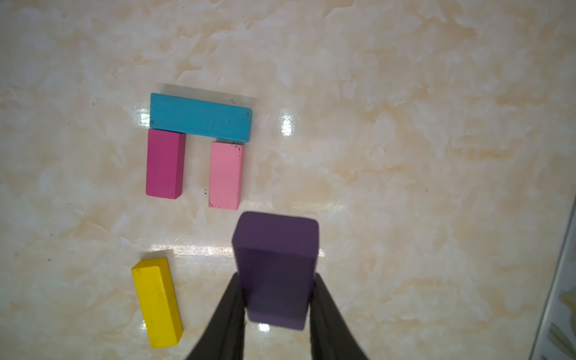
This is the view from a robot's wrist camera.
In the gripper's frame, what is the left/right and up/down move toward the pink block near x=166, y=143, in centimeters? Go 10.8 centimeters to the left and 2.9 centimeters up.
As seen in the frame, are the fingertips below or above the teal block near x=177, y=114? In the frame, the fingertips are below the teal block near x=177, y=114.
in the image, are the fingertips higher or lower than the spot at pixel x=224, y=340 In the image, the fingertips appear higher than the spot at pixel x=224, y=340.
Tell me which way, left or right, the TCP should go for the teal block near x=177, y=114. From what I can see, left.
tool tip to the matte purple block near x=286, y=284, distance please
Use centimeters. Approximately 2.7 centimeters.
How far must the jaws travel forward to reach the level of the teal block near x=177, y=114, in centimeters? Roughly 12.2 centimeters ahead of the tips.
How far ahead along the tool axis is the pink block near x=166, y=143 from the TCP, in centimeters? 11.5 centimeters ahead.
